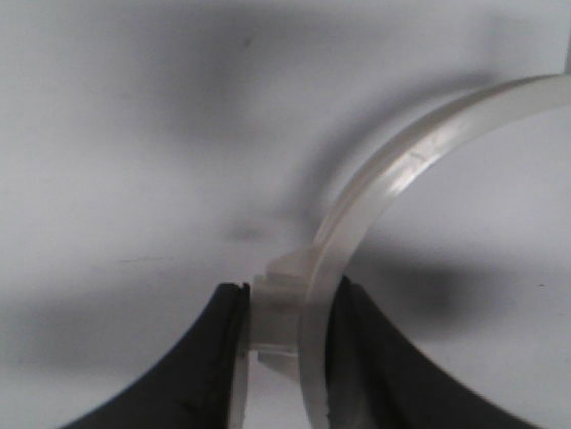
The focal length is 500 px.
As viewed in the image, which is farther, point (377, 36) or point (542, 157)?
point (542, 157)

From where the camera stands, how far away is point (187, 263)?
144mm

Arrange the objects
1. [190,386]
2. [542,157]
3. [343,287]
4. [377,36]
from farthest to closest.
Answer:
1. [542,157]
2. [377,36]
3. [343,287]
4. [190,386]

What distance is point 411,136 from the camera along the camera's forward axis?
11.1cm

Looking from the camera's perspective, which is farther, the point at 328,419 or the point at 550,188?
the point at 550,188

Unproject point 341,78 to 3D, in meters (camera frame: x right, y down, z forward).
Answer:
(0.016, -0.038, 0.139)

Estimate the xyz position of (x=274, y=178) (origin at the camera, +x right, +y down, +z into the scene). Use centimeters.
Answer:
(-0.3, -1.0, 14.3)

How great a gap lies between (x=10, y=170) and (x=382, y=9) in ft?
0.348

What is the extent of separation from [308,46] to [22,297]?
0.102 meters

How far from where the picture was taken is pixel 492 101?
0.348 ft

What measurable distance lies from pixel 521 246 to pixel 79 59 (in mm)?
143

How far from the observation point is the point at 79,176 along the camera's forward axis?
0.433 feet

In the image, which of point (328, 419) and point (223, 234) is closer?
point (328, 419)

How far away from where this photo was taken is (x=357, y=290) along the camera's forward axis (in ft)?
0.387

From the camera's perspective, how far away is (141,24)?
0.413 feet

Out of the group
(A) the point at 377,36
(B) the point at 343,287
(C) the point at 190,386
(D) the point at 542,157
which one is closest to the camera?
(C) the point at 190,386

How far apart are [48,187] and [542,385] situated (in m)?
0.176

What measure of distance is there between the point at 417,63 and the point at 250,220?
0.214 ft

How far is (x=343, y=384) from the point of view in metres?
0.100

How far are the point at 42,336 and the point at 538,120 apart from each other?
0.517 feet

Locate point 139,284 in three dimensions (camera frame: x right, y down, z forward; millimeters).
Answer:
(-41, 20, 143)

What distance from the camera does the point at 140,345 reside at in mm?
148

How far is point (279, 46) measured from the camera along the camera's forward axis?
0.134 m
